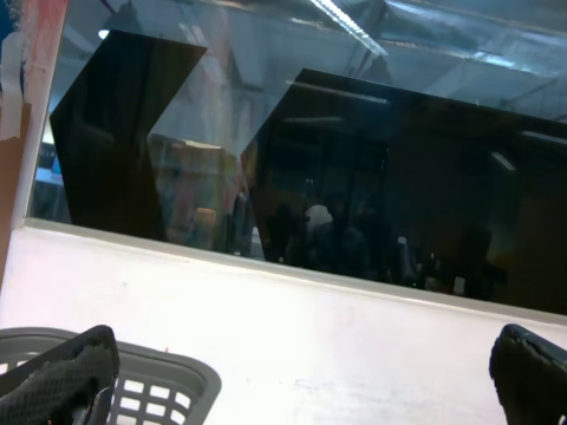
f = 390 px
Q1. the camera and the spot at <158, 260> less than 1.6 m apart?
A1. yes

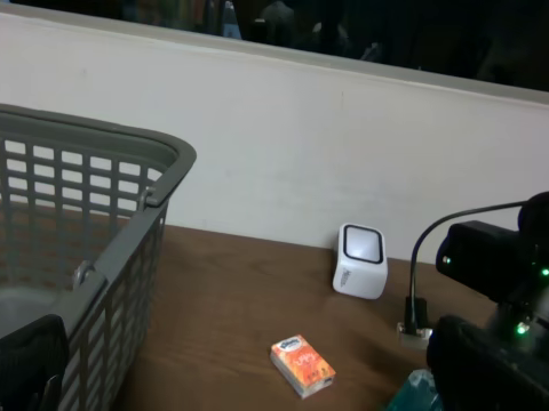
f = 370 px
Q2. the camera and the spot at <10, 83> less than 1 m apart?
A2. yes

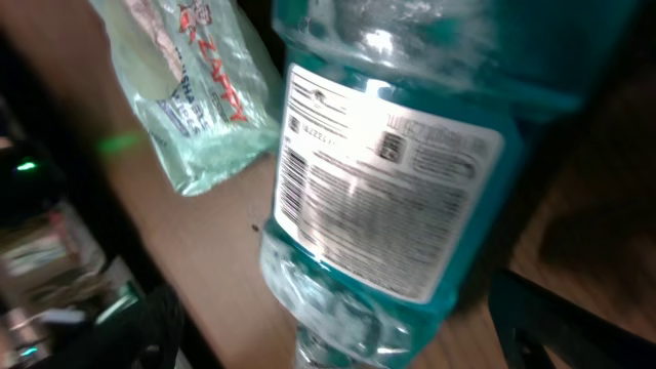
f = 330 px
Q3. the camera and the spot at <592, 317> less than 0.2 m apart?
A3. yes

